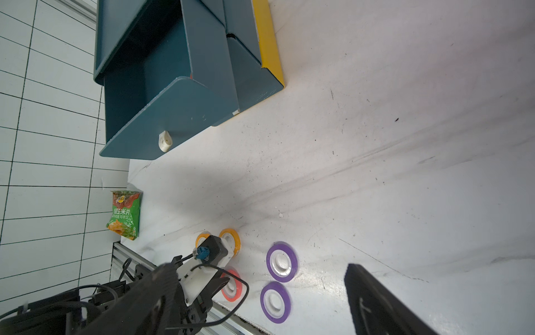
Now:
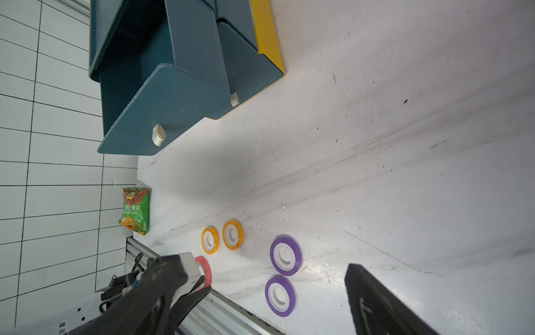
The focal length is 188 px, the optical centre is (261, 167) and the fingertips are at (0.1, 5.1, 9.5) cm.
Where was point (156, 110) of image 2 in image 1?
[166, 118]
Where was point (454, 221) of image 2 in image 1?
[439, 231]
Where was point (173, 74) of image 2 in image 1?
[189, 86]
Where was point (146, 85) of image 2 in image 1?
[162, 94]
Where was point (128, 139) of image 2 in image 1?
[133, 144]
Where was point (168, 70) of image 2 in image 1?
[186, 82]
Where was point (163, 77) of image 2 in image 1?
[180, 89]
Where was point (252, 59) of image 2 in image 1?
[255, 71]
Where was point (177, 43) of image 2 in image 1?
[194, 57]
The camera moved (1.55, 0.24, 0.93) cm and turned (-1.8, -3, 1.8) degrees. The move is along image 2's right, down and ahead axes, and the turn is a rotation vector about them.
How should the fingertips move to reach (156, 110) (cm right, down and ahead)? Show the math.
In image 1: (166, 118)
Lens distortion: small
Corrected for the turn = (166, 118) rotated by (1.8, 3, -1.8) degrees = (176, 116)
Disparity in x = 176 - 156 = 20 px
Pixels from centre = 176 - 261 = -85 px
Depth = (focal length · move right - pixels from centre · move ahead) / disparity = (188 · 1.55 - (-85) · 0.93) / 20 = (291.4 - (-79.05)) / 20 = 370.45 / 20 = 18.5 cm
Right of the camera ≈ -10.3 cm
Down from the camera ≈ -5.3 cm
From the fingertips = (right, down, depth) - fingertips = (-10.3, -5.3, 18.5) - (0.1, 5.1, 9.5) = (-10.4, -10.4, 9.0) cm
Between the fingers? no
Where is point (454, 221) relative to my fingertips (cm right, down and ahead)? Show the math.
In image 1: (439, 231)
Lens distortion: small
Corrected for the turn = (439, 231) rotated by (1.8, 3, -1.8) degrees = (459, 222)
Disparity in x = 459 - 454 = 5 px, too small to triangulate
Depth ≈ 19.3 cm
Right of the camera ≈ 19.9 cm
Down from the camera ≈ 5.2 cm
From the fingertips = (right, down, depth) - fingertips = (19.9, 5.2, 19.3) - (0.1, 5.1, 9.5) = (19.8, 0.1, 9.8) cm
Between the fingers? no
